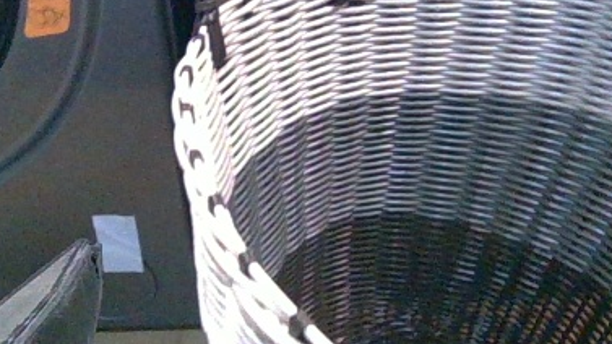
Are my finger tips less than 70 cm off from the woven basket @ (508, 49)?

Yes.

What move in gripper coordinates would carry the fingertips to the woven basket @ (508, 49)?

14.2 cm right, then 12.7 cm down, then 34.5 cm forward.

